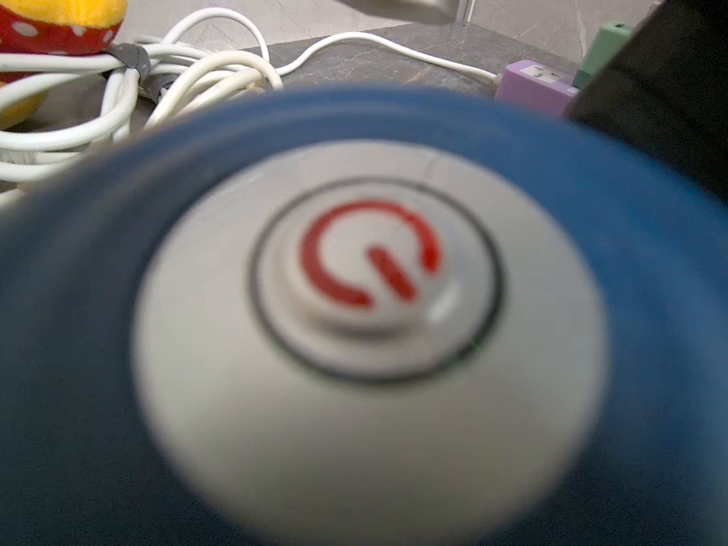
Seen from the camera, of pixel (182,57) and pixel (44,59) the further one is pixel (182,57).
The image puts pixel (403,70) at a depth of 35 cm.
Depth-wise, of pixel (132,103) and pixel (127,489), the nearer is pixel (127,489).
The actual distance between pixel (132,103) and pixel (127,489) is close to 19 cm.
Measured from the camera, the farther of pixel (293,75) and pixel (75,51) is pixel (293,75).
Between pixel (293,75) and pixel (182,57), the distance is 13 cm.
